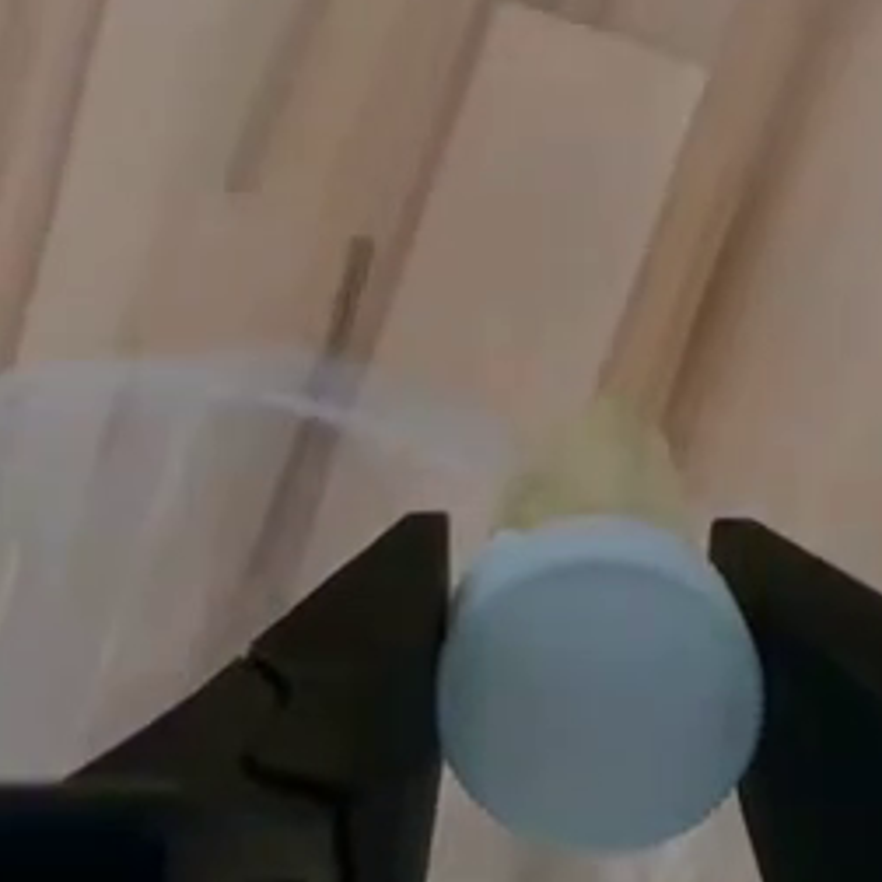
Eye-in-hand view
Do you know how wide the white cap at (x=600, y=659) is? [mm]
25 mm
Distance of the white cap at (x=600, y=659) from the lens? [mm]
85 mm
